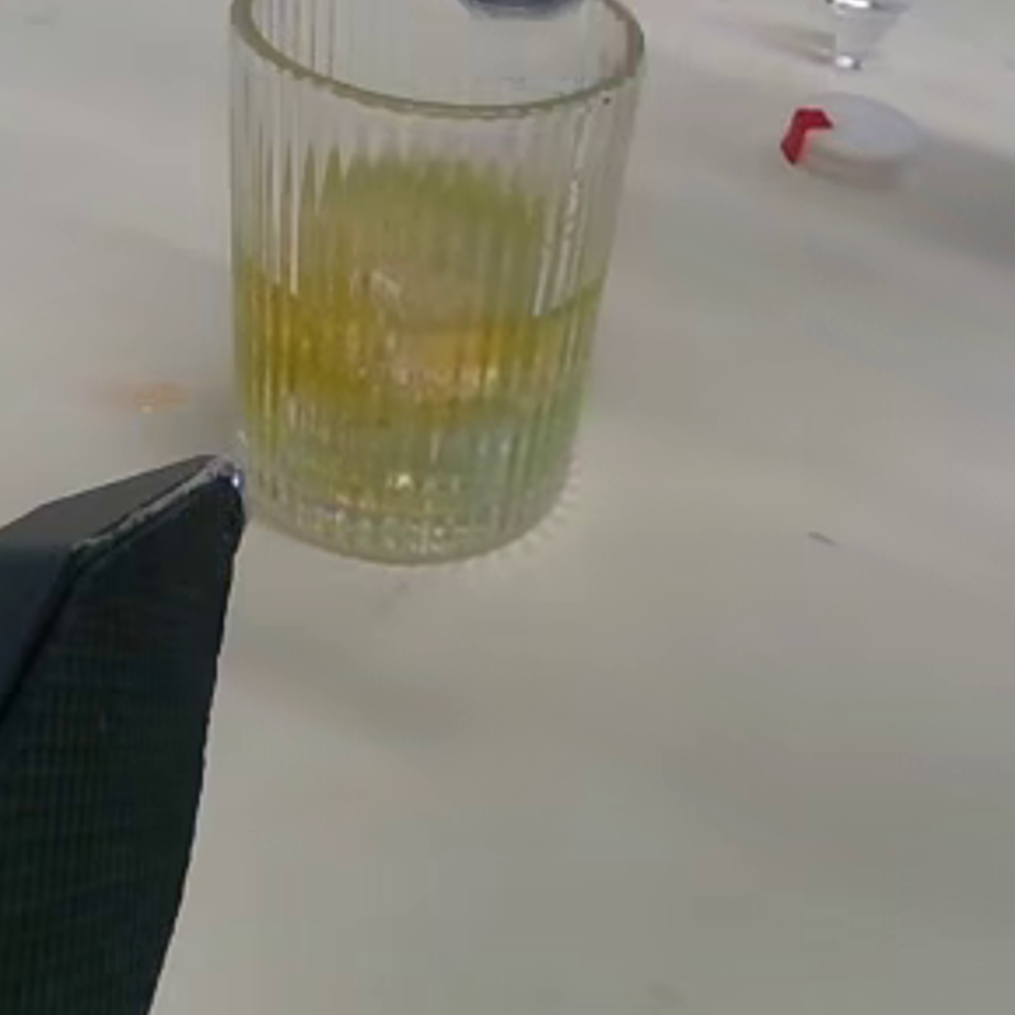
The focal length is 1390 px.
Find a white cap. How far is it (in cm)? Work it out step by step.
Location: (848, 138)
Endpoints: (791, 118), (907, 157)
Apparent size = √((907 - 791)² + (157 - 118)²) = 122 px
True size ≈ 3.6 cm
Depth = focal length × true size / apparent size = 1390 × 3.6 / 122 = 41.0 cm
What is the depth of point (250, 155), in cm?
23.3
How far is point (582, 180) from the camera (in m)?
0.228
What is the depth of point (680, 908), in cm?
21.0
